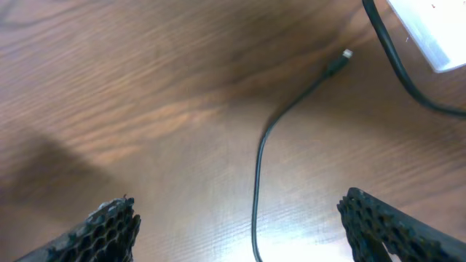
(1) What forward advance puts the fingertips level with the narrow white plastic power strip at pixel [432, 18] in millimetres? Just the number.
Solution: 167
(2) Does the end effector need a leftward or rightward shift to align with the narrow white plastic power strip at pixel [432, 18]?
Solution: right
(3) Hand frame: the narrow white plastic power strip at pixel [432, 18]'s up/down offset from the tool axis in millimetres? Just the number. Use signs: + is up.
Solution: 75
